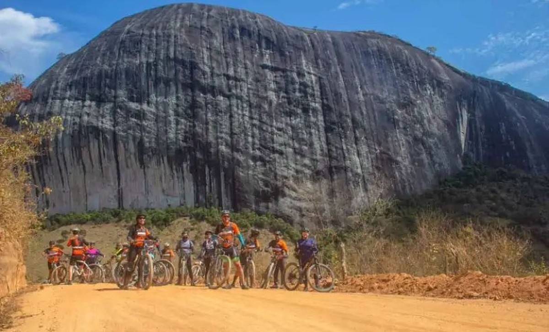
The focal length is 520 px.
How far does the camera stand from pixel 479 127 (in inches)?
2648

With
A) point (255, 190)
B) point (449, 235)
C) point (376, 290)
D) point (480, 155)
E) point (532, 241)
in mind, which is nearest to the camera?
point (376, 290)

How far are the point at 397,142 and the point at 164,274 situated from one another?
48.0m

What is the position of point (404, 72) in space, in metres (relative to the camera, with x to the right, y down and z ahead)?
(15.93, -11.42, 63.94)

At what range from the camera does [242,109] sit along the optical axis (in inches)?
2201

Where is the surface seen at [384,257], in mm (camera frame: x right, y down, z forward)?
(4458, 3707, 21172)

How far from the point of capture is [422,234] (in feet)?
74.8

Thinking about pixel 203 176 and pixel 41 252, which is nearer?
pixel 41 252

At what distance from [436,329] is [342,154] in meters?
50.4

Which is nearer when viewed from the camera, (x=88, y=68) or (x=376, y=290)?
(x=376, y=290)

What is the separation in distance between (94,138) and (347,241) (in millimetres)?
30024

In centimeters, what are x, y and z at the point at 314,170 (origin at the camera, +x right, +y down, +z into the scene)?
(422, 43, 5503)

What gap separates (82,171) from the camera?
5462 centimetres

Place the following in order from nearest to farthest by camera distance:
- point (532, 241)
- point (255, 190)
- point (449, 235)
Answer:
point (449, 235)
point (532, 241)
point (255, 190)

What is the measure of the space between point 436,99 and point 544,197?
18218 millimetres

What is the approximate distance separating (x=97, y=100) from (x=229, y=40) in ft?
52.8

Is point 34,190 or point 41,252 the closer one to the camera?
point 41,252

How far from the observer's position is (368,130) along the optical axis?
58594 millimetres

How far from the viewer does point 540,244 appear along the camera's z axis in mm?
38719

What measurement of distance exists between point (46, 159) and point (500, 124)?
181ft

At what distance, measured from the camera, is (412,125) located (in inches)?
2399

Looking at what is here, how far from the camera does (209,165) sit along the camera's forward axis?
53781mm

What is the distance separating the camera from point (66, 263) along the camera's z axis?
67.7 feet
